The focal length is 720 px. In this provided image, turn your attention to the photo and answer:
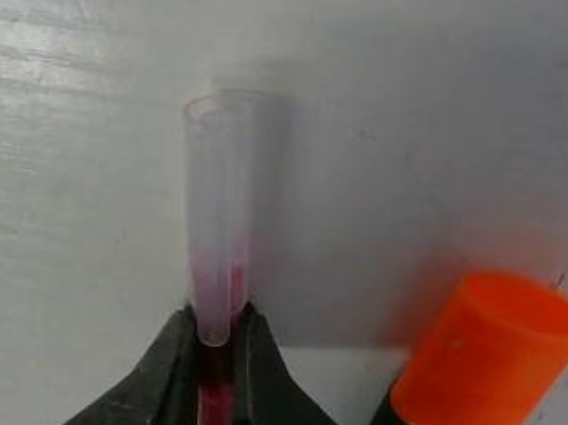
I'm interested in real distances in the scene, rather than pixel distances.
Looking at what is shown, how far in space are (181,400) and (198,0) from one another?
0.209 ft

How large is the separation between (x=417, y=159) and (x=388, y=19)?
0.084ft

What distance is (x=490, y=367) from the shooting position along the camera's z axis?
0.133 meters

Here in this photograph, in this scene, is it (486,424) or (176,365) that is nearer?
(176,365)

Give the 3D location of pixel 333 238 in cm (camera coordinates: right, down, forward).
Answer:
(0.9, 0.5, 13.6)

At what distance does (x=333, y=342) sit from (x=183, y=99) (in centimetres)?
6.1

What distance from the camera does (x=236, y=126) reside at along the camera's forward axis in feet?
0.405

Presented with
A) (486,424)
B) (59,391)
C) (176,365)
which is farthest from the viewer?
(59,391)

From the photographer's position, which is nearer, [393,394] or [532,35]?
[532,35]

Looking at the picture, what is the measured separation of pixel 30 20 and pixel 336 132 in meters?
0.054

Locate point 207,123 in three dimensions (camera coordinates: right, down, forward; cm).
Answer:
(-1.3, -1.5, 12.3)

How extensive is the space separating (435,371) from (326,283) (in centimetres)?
2.7

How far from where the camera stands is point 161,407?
0.095m

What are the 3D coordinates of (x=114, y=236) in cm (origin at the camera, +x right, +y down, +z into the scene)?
(-3.3, 0.5, 13.7)

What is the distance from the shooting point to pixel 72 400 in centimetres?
16.3

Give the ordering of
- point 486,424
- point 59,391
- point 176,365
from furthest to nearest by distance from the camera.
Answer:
point 59,391 → point 486,424 → point 176,365

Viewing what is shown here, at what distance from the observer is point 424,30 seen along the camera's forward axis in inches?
4.52

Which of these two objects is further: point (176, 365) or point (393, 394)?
point (393, 394)

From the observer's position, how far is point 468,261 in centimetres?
13.8

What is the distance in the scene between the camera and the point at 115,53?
11.8 centimetres

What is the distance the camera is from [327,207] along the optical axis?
5.22 inches

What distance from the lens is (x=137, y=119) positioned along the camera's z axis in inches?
4.88
